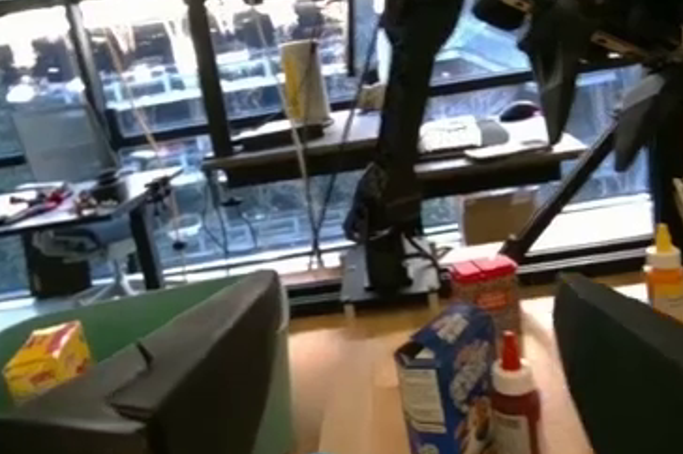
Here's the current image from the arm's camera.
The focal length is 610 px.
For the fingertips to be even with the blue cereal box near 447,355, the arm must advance 10 in.
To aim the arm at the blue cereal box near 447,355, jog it 2 in right and 7 in down.
